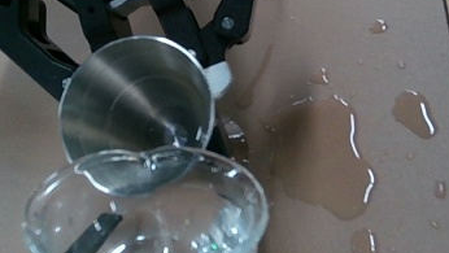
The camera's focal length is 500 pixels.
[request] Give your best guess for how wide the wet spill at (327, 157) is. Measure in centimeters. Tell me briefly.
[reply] The wet spill at (327, 157) has a width of 4.5 cm.
